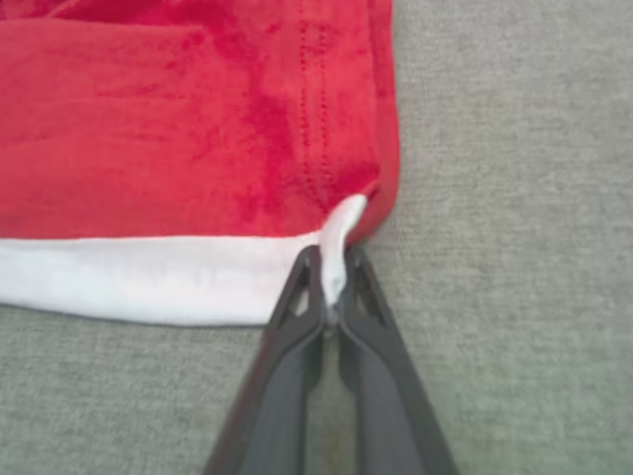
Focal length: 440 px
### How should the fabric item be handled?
Grip it firmly at the edge and move it slowly so that it doesn't slip or bunch up.

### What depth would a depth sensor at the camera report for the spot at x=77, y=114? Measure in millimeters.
122

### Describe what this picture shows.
A dark gripper pinches the corner of a red piece of fabric with a white band along its edge, lying on a grey textured surface.

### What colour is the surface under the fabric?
Grey

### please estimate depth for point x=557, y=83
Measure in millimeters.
117

